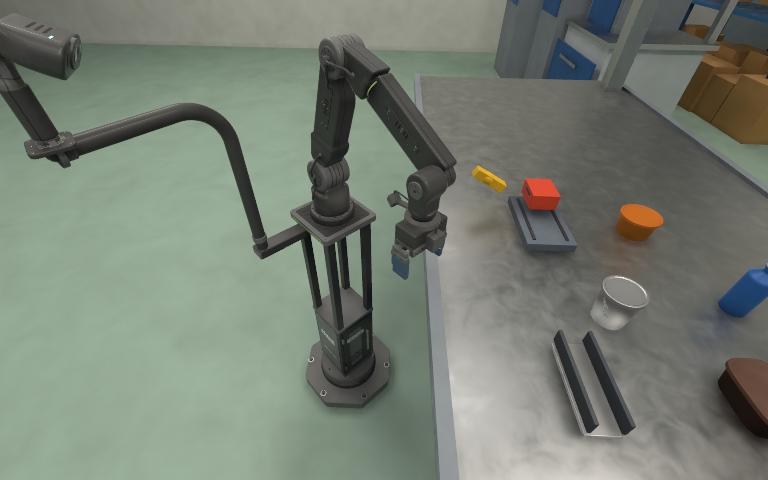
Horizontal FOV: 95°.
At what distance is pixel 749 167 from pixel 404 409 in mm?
3758

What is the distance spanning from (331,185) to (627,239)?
0.84m

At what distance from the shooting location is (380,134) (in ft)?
11.58

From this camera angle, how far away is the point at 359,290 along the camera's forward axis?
2019mm

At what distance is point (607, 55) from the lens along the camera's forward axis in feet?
9.94

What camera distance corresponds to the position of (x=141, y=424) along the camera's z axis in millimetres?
1468

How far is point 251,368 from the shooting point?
165.8 cm

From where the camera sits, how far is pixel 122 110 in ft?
12.84

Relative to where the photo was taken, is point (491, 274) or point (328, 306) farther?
point (328, 306)

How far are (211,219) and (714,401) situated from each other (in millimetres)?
2621

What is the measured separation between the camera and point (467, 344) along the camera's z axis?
74.3 centimetres

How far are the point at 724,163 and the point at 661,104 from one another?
2545mm

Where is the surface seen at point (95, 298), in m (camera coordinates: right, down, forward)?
(-1.590, 0.322, 1.956)

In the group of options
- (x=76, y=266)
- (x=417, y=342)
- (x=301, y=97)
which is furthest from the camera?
(x=301, y=97)

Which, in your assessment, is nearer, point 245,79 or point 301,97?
point 301,97

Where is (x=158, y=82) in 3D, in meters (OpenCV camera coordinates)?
(-2.930, -2.047, 4.611)

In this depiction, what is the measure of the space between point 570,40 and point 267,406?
4.30 metres

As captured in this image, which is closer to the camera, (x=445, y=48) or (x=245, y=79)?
(x=245, y=79)

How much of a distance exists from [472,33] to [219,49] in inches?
163.16

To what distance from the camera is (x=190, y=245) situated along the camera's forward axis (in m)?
2.29

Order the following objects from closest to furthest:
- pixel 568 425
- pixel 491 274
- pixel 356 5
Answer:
pixel 568 425, pixel 491 274, pixel 356 5

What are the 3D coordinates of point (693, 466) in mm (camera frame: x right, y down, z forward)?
(505, 369, 579)

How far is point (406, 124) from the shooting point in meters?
0.65
